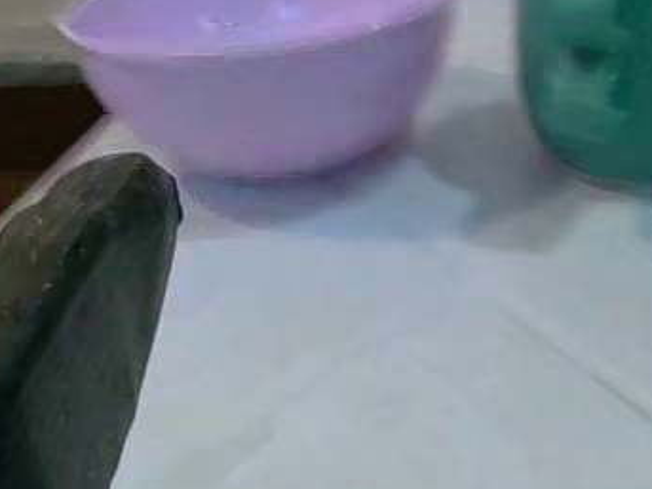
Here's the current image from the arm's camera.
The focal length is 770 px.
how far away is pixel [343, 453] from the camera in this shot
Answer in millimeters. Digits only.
173

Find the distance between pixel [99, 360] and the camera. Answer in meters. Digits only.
0.077

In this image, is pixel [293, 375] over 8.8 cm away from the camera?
yes

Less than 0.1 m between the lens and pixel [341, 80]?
no

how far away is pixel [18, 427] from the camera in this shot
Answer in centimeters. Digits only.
6.4

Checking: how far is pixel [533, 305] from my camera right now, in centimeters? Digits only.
20.5

